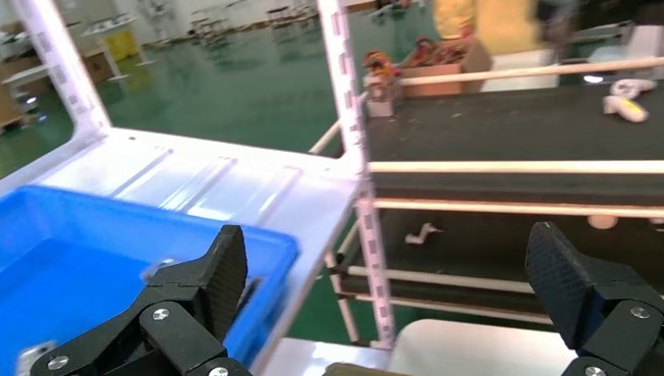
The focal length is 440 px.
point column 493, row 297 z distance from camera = 140.1 cm
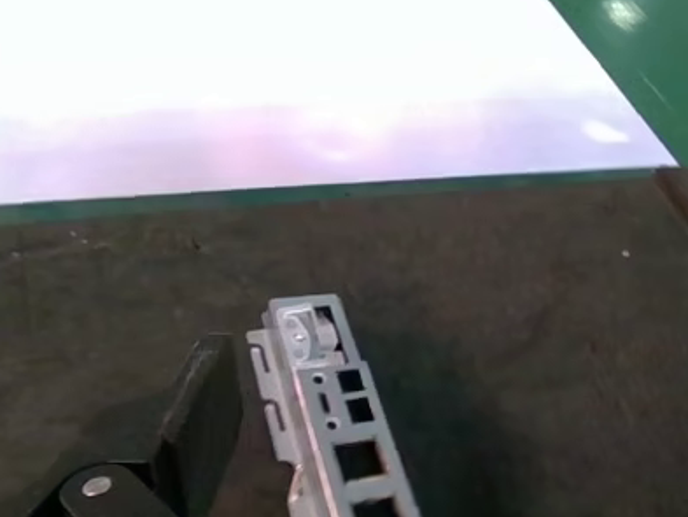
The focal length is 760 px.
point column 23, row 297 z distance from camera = 28.8 cm
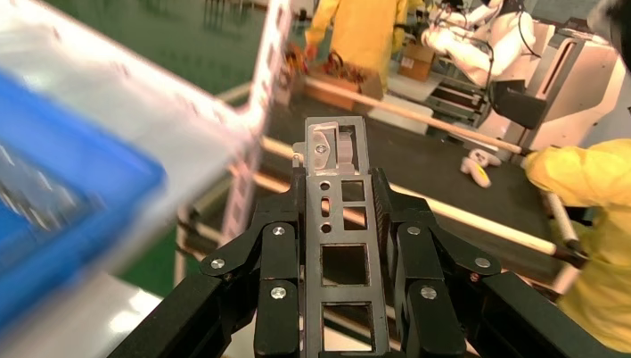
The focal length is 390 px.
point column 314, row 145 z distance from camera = 17.5 cm
